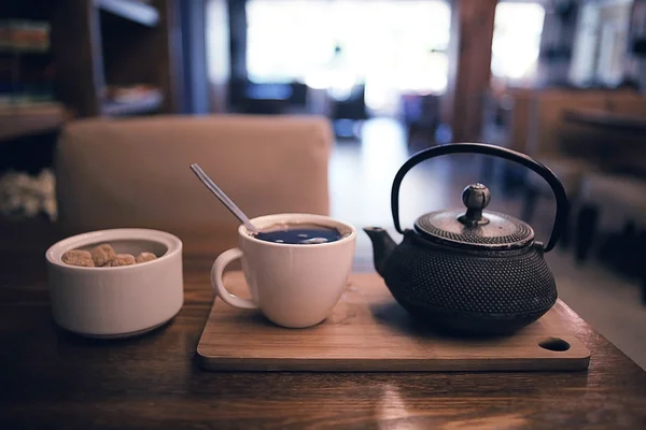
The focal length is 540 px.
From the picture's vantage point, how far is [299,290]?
0.55 m

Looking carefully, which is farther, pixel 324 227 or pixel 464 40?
pixel 464 40

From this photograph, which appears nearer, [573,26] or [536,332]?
[536,332]

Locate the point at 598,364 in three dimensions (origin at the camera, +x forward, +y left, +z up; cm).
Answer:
(54, -28, -15)

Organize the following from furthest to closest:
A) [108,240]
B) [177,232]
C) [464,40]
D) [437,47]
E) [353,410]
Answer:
[437,47] → [464,40] → [177,232] → [108,240] → [353,410]

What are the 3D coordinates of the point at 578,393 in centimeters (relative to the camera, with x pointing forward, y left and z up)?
(49, -23, -16)

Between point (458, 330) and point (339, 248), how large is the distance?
0.49 feet

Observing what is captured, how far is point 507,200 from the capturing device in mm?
4332

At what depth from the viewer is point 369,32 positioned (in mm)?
9781

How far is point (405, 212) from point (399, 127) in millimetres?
5860

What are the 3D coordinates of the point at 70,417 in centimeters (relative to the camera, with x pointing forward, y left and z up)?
(44, 21, -17)

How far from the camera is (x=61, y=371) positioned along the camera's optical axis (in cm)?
51

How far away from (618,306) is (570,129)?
144cm

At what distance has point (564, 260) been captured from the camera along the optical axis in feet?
9.36

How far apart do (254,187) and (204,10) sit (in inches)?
291

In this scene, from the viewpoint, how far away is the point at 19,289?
713 mm

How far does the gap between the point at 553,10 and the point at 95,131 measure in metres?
8.51

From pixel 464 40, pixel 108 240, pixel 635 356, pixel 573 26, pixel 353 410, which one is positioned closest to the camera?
pixel 353 410

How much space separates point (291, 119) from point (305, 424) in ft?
3.22

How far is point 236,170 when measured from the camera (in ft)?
4.08

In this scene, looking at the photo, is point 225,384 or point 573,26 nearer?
point 225,384

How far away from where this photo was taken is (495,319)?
534 mm

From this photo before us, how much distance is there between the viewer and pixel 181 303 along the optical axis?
617 millimetres
